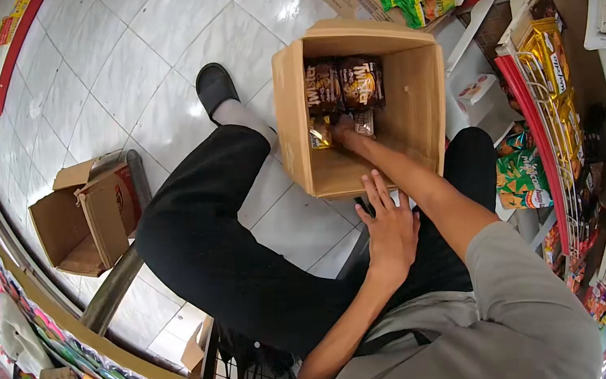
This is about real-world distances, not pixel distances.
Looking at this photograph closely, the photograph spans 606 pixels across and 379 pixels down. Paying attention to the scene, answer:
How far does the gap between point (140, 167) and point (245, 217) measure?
43.9 centimetres

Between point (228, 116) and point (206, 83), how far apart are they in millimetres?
155

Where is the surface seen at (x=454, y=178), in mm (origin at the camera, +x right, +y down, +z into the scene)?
(416, -30, 592)

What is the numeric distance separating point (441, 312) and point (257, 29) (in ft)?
2.982

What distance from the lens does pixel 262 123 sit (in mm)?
761

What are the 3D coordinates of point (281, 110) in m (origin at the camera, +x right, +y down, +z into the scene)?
(-0.043, -0.154, 0.465)

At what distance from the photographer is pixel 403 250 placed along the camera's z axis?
0.340m

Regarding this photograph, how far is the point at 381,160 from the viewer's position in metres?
0.462

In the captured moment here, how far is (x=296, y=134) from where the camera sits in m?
0.425

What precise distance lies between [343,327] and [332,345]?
0.042 meters

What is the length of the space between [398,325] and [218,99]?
76.8 cm

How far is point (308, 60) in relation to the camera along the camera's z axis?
0.589 m

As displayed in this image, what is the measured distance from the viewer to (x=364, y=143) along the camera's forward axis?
51.3cm

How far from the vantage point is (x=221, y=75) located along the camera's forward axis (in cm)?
70.8

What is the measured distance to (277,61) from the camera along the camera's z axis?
0.429m

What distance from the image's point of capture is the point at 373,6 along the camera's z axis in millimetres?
476

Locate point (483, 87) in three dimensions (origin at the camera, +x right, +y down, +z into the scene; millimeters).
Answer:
(547, -313, 563)
